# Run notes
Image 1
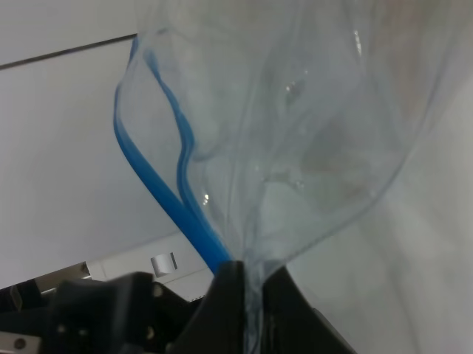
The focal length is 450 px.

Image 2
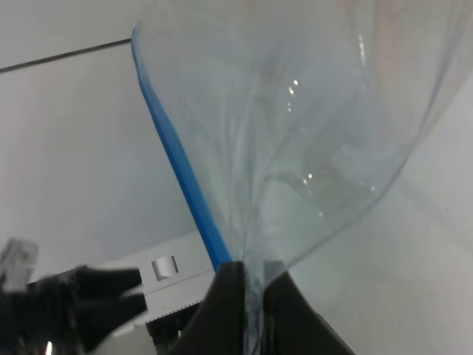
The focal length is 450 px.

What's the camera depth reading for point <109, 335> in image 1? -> 11.3 cm
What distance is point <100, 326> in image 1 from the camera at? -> 10.5 cm
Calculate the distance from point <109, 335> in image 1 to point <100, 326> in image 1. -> 0.9 cm
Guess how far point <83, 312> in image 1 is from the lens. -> 9.4 cm
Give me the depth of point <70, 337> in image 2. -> 8.8 cm
